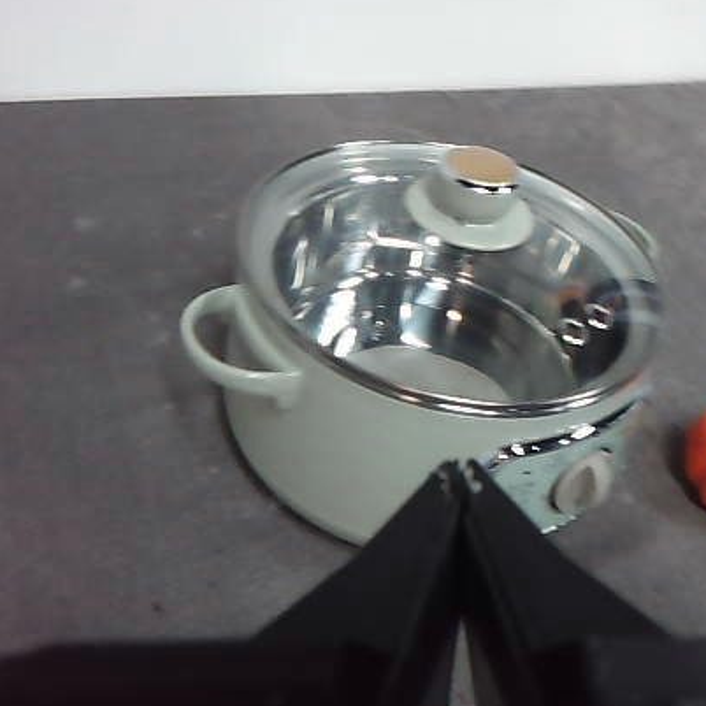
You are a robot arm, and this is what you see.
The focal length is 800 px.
lateral delta fingertips to the pot handle at (280, 385)
In centimeters, please. Round it.

My estimate is 8 cm left.

tcp to the pot handle at (280, 385) along the approach axis, how far
In centimeters, please. Round it.

Close to 22 cm.

